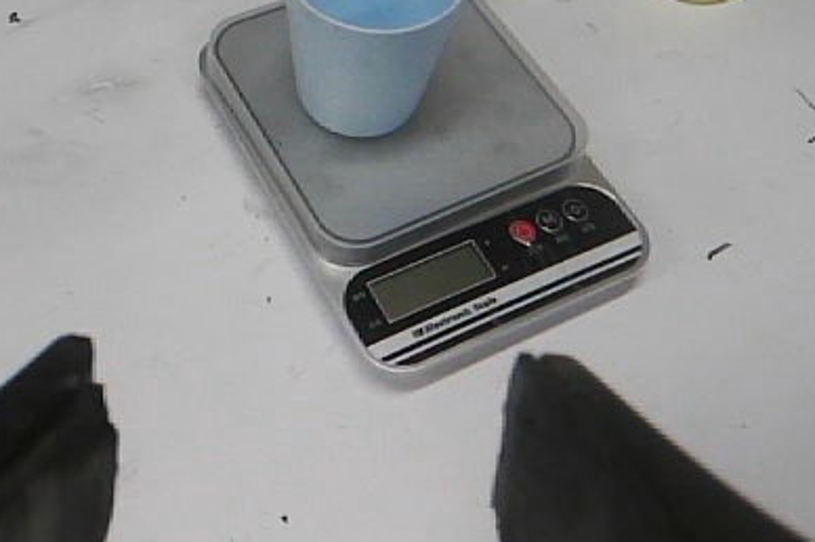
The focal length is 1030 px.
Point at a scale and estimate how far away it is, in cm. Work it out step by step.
Pixel: (458, 232)
Endpoints: (291, 230), (551, 84)
Size in pixels = √((551 - 291)² + (230 - 84)²) = 298 px
Actual size ≈ 14.4 cm
Depth = focal length × actual size / size in pixels = 1030 × 14.4 / 298 = 49.8 cm
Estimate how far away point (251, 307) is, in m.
0.451
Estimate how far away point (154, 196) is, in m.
0.483
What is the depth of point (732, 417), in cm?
43.6
